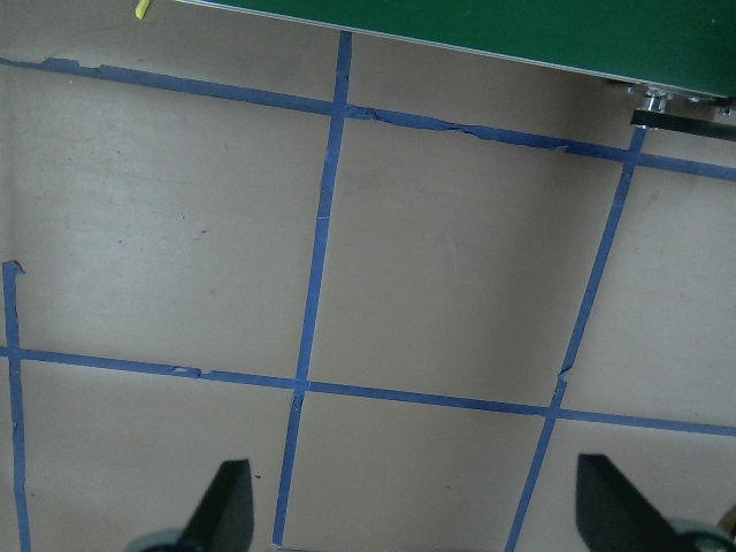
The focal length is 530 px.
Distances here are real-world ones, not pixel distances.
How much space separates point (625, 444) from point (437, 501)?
0.193m

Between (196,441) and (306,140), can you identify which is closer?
(306,140)

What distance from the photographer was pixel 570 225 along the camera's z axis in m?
0.447

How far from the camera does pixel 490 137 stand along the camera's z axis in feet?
1.379

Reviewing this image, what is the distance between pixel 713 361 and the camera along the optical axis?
498 mm

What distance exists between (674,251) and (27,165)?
534 millimetres

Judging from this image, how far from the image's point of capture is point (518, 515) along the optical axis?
543 mm

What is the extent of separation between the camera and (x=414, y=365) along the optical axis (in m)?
0.481

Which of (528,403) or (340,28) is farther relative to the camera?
(528,403)

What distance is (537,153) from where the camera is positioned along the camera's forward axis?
42.6 centimetres

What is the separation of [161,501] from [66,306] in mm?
212

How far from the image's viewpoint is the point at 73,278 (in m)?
0.439

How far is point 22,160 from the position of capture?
407 mm

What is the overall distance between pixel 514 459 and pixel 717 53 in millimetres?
379

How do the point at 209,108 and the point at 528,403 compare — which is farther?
the point at 528,403

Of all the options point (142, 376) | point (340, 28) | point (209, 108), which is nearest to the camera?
point (340, 28)

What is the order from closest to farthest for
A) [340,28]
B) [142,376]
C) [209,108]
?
[340,28] → [209,108] → [142,376]

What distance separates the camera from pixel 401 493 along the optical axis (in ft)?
1.726

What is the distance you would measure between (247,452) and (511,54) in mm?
404

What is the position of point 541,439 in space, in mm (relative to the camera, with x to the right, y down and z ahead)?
(163, 159, 515)

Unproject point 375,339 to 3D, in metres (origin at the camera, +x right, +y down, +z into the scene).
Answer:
(0.003, 0.057, 0.471)

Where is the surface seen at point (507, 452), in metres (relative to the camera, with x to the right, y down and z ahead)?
(0.131, 0.173, 0.517)

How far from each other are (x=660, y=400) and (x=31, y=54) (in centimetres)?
60.6
